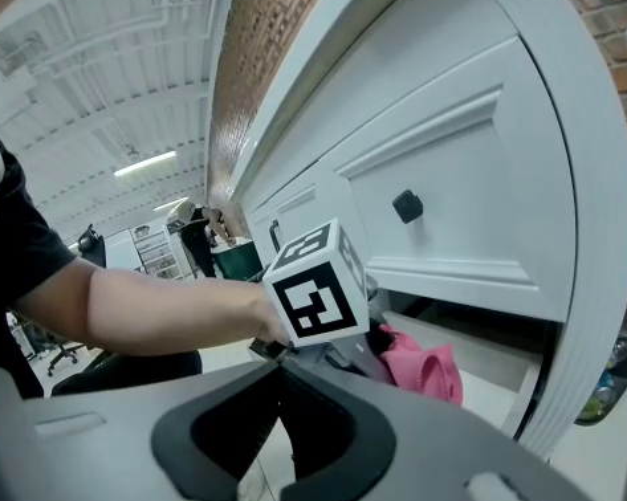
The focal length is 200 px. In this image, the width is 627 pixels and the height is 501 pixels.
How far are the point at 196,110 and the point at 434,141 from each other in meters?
4.088

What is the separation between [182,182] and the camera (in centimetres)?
492.1

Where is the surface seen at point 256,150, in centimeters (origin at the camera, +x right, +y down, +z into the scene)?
(-12.7, -23.7, 43.1)

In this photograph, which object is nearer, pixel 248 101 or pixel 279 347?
pixel 279 347

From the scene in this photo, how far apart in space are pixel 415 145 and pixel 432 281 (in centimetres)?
15.1

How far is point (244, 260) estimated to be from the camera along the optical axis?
8.602 feet

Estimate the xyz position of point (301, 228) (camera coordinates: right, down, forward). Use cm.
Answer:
(-2.7, -5.1, 46.4)

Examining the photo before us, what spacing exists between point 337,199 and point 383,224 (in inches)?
3.62

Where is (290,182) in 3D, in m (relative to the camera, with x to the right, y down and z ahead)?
(-0.047, -0.150, 0.427)

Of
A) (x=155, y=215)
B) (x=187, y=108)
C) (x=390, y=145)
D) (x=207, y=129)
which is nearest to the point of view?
(x=390, y=145)

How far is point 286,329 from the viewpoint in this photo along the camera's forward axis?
0.153 meters

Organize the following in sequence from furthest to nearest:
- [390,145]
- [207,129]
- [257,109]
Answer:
1. [207,129]
2. [257,109]
3. [390,145]

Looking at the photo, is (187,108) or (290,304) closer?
(290,304)

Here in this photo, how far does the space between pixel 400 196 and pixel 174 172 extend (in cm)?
617.0

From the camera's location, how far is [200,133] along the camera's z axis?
3.473 metres

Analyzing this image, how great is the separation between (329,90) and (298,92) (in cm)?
5.0

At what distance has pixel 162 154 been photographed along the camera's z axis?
3.463m

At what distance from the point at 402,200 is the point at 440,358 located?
170 mm

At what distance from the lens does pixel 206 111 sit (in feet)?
9.299

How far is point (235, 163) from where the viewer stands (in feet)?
7.790

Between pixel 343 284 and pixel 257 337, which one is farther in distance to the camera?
pixel 257 337

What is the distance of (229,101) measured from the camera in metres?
1.795

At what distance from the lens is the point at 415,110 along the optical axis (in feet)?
0.556
